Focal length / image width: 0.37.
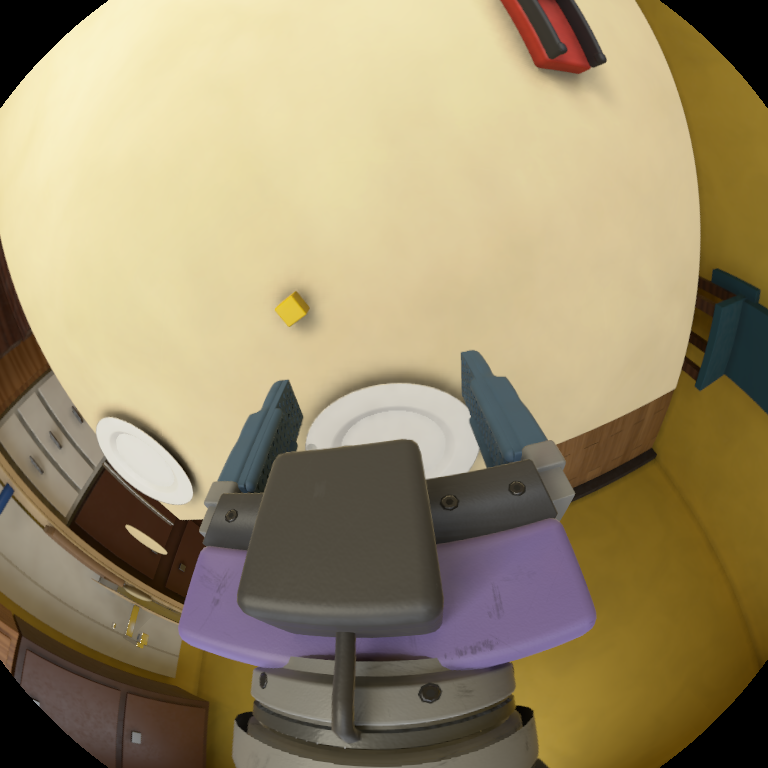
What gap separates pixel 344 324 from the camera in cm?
31.1

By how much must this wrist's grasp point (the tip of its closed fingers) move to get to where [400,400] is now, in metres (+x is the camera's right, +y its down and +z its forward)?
(0.025, 0.019, 0.195)

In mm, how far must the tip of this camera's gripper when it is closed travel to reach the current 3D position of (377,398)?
191

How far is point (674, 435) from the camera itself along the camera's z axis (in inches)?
58.25

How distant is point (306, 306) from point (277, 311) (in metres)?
0.032

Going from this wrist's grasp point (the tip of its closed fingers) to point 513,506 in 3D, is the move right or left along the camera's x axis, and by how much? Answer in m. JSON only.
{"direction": "right", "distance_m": 0.035}

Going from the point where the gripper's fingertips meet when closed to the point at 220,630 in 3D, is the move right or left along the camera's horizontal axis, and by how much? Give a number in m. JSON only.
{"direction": "left", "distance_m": 0.032}

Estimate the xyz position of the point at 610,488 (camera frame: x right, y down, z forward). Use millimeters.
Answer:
(1972, 910, 1811)

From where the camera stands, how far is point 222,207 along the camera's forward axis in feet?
0.743

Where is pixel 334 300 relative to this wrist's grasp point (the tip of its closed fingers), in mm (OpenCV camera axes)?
(-49, -91, 137)

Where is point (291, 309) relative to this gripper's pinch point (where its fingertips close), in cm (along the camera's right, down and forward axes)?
(-9.1, -7.8, 11.7)

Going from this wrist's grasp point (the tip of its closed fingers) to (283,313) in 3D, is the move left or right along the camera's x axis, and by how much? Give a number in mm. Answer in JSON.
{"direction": "left", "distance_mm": 100}

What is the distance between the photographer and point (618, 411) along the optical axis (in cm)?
41.7

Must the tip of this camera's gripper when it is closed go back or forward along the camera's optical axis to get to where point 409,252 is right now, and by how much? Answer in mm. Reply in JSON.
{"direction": "forward", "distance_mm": 112}

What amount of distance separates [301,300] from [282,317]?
0.089 feet

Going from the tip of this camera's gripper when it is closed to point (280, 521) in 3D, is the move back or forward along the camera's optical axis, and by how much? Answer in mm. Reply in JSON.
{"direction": "back", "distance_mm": 116}

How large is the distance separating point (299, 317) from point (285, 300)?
0.92 inches

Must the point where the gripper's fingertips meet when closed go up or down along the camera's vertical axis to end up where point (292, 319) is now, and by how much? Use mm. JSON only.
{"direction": "up", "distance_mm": 69}

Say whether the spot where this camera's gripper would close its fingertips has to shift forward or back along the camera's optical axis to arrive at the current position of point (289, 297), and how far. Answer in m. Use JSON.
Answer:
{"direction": "forward", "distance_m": 0.111}

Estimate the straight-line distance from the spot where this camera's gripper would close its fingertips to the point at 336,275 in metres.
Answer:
0.174
